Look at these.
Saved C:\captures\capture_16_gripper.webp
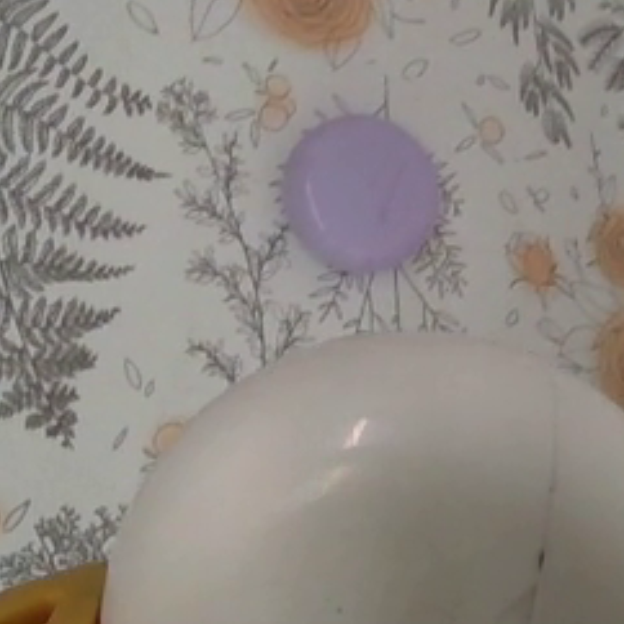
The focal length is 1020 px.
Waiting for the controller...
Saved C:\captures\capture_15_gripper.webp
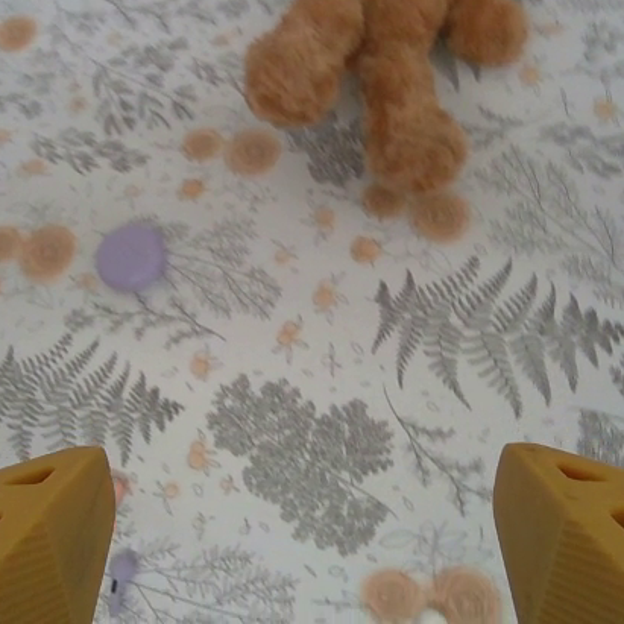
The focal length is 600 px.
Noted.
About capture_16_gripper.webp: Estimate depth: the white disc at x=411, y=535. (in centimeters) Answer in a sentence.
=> It's about 7.1cm away.
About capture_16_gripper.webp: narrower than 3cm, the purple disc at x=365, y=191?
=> nope
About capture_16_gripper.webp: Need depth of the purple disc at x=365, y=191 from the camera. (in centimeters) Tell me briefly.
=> 30.8cm from the camera.
